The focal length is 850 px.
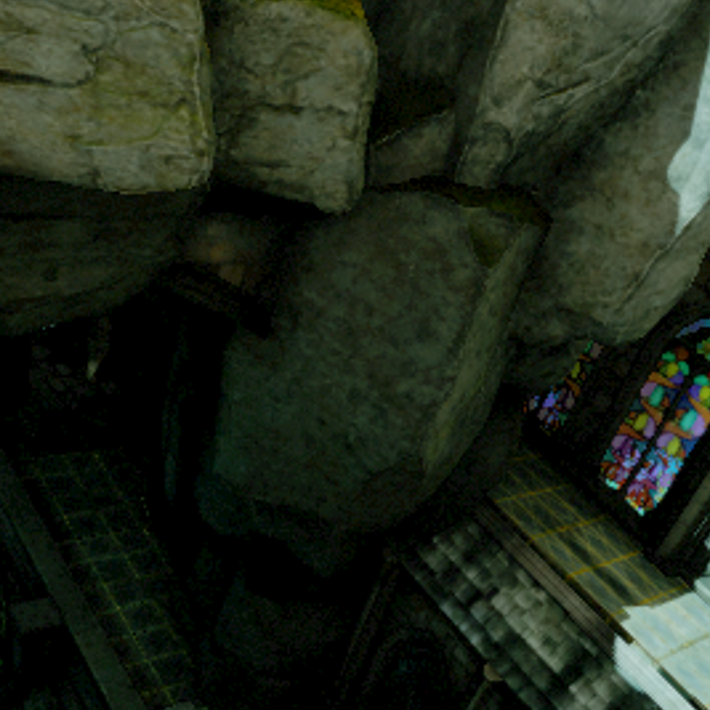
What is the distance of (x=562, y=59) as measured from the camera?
36.8ft

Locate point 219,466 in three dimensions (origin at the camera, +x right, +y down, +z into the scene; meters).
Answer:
(-2.39, 2.12, 15.29)

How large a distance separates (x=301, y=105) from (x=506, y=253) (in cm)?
329

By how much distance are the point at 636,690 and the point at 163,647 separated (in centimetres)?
1173

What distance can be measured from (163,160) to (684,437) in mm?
32338

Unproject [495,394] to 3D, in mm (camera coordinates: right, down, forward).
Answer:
(2578, 829, 15264)

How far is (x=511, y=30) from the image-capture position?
439 inches

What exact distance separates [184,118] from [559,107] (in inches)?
199

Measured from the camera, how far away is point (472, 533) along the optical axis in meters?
16.2

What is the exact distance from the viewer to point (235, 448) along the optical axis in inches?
582

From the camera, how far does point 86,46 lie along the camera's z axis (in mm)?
8799

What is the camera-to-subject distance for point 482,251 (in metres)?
11.8

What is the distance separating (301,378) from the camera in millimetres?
13432

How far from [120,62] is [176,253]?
9.79ft

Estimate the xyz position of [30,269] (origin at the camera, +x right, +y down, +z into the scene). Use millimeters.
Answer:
(-3728, -871, 10418)

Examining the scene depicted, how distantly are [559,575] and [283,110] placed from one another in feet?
30.6

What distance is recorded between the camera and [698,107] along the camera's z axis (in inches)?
450

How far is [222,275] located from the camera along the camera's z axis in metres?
12.3
